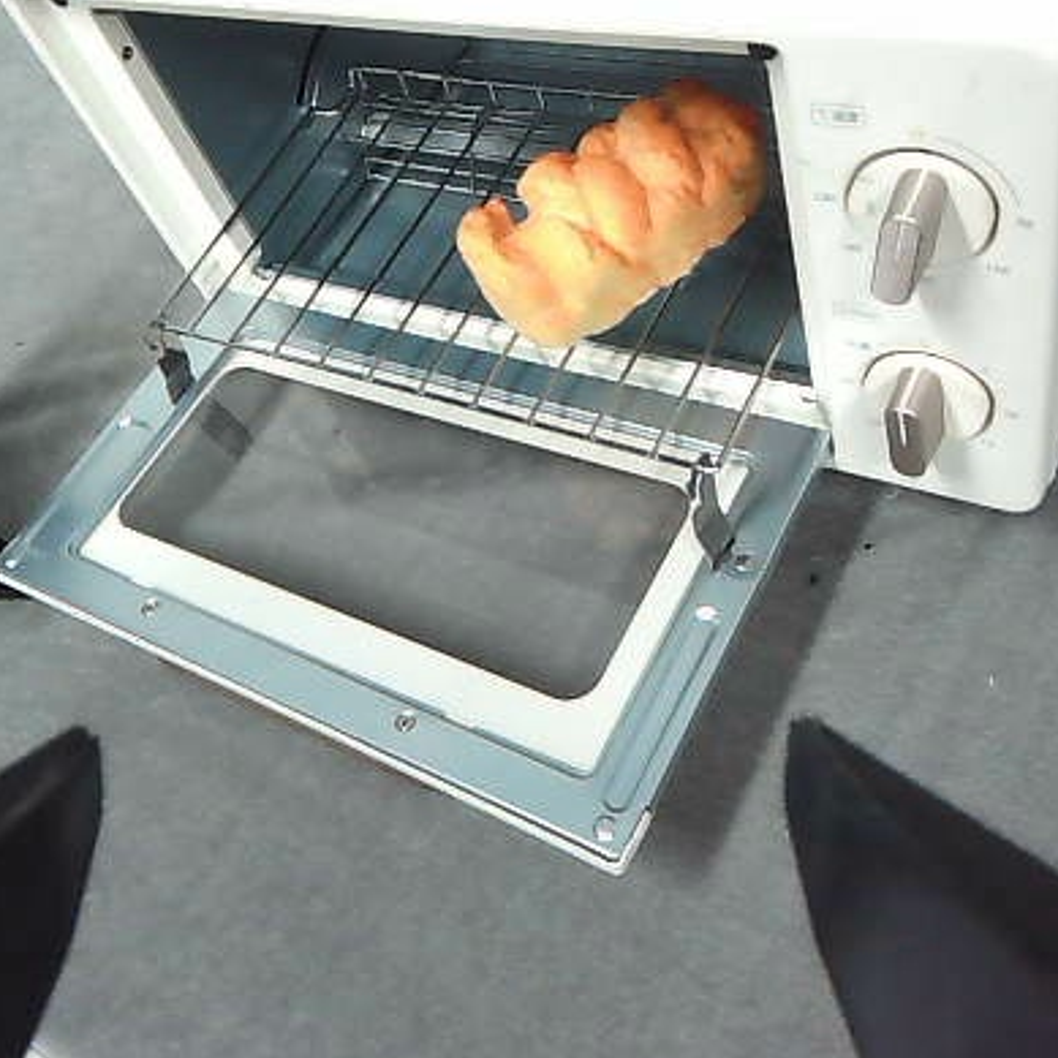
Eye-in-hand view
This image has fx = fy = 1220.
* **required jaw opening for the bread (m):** 0.05
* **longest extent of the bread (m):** 0.10
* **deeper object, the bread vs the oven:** oven
